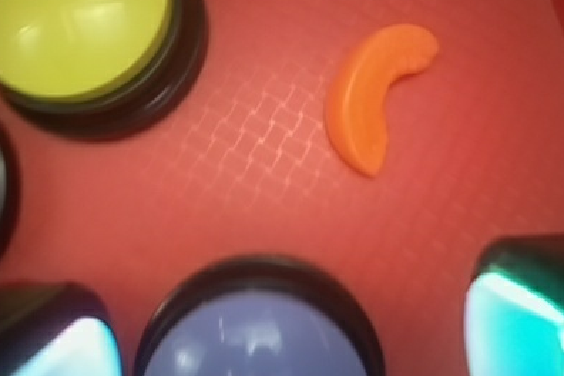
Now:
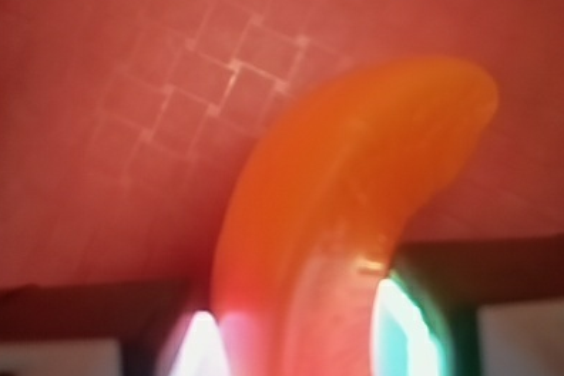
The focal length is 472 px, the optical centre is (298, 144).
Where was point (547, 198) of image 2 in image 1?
[472, 113]
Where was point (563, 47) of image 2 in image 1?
[481, 49]
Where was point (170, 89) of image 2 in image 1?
[313, 52]
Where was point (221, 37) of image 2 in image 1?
[336, 34]
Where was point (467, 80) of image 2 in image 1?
[437, 58]
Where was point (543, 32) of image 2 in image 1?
[472, 42]
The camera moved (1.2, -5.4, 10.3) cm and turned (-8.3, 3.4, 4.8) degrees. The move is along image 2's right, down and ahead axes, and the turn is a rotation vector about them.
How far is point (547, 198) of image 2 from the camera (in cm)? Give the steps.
Same point in image 1: (472, 113)
Lens distortion: small
Corrected for the turn = (472, 113) rotated by (8.3, -3.4, -4.8) degrees = (438, 31)
Disparity in y = 31 - 198 = -167 px
Pixels from centre = 31 - 144 = -113 px
Depth = (focal length * move down - pixels from centre * move ahead) / disparity = (472 * (-5.4) - (-113) * 10.3) / (-167) = (-2548.8 - (-1163.9)) / (-167) = -1384.9 / (-167) = 8.3 cm
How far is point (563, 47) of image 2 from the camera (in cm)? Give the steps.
Same point in image 1: (481, 49)
Lens distortion: too large to triangulate
Depth by eye ≈ 8.1 cm
